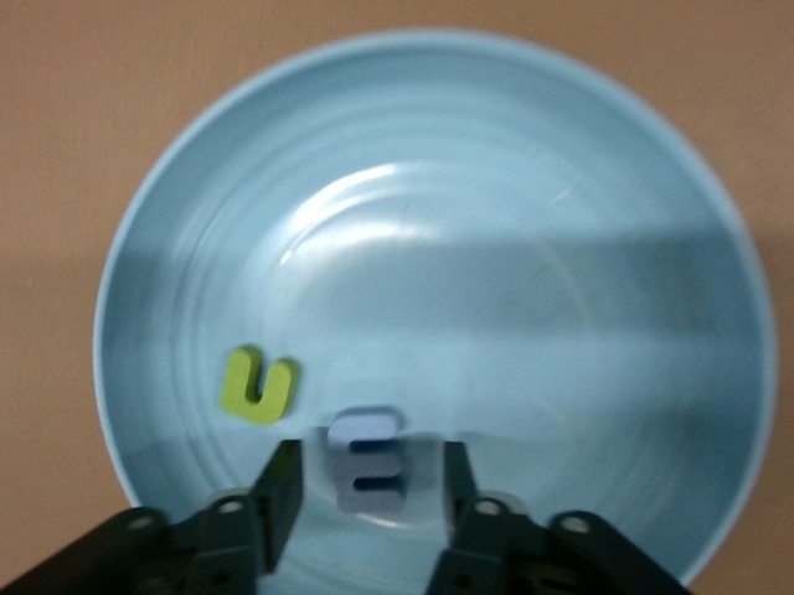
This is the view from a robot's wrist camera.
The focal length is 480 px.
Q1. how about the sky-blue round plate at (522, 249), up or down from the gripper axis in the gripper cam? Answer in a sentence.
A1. To face the sky-blue round plate at (522, 249) head-on, the arm should shift in its camera frame up.

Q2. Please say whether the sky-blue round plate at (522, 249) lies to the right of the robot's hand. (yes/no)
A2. yes

